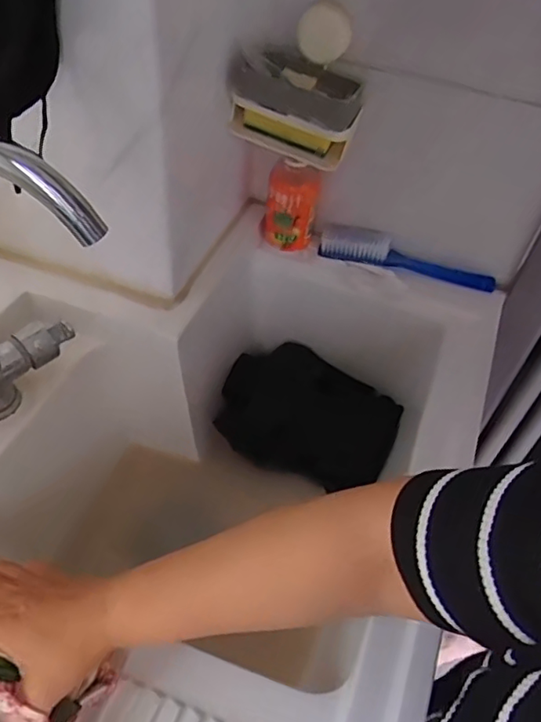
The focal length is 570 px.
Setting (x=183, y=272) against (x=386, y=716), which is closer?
(x=386, y=716)

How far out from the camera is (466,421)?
0.773 metres

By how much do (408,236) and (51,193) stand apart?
0.473 m

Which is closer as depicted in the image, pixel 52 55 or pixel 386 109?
pixel 52 55

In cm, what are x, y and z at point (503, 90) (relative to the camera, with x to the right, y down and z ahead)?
(23.4, -27.1, 57.4)

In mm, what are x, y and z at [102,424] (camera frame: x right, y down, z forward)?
(-202, 77, 686)

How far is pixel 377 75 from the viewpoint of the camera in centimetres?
60.4

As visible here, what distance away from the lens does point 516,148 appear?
0.610 metres

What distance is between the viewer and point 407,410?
785mm

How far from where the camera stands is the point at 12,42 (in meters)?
0.453

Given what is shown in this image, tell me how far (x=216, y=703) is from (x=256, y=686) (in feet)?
0.108

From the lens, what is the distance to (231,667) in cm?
45.7

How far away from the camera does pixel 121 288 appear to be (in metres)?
0.671

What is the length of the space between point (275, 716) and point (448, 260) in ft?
1.807

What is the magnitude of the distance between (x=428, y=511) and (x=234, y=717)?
237 mm

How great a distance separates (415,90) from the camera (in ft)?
1.980

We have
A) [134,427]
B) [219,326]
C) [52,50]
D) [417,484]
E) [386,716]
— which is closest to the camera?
[417,484]

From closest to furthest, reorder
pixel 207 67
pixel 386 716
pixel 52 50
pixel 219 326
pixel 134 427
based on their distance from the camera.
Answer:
pixel 386 716, pixel 52 50, pixel 207 67, pixel 134 427, pixel 219 326

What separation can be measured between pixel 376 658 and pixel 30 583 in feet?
0.894

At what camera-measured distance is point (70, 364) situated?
25.36 inches

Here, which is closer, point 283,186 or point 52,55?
point 52,55

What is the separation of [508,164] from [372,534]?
0.462 metres

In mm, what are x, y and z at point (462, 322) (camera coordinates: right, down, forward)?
(243, -48, 722)
